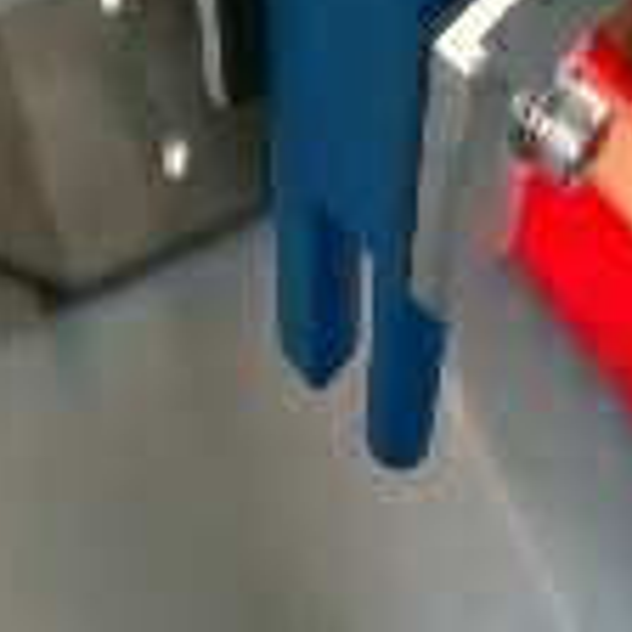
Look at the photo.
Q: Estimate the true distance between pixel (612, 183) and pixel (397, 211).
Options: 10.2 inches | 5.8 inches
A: 5.8 inches
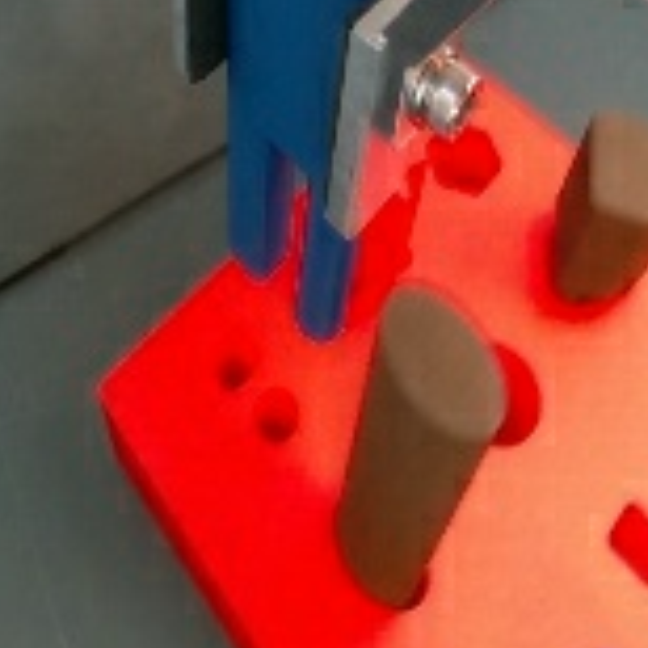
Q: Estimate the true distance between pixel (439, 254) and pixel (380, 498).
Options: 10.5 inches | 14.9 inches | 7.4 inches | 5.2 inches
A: 5.2 inches
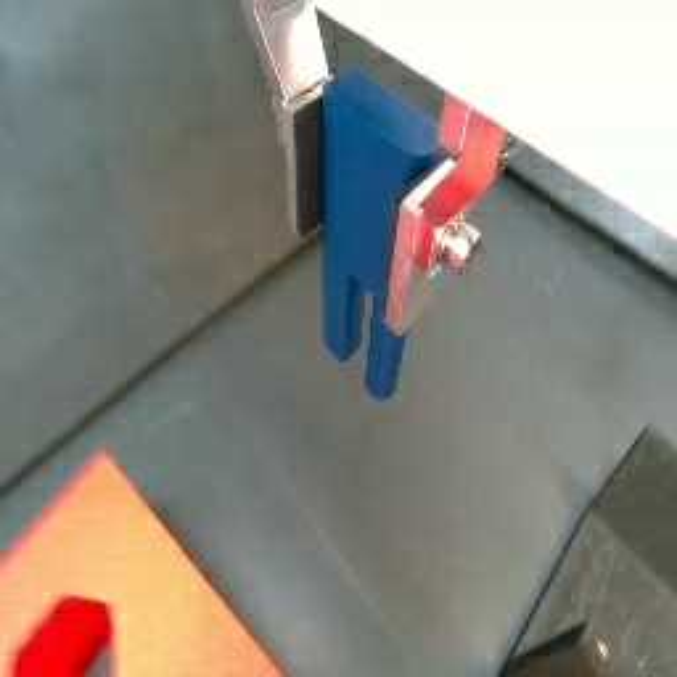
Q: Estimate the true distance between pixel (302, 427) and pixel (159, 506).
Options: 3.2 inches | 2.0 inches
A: 3.2 inches
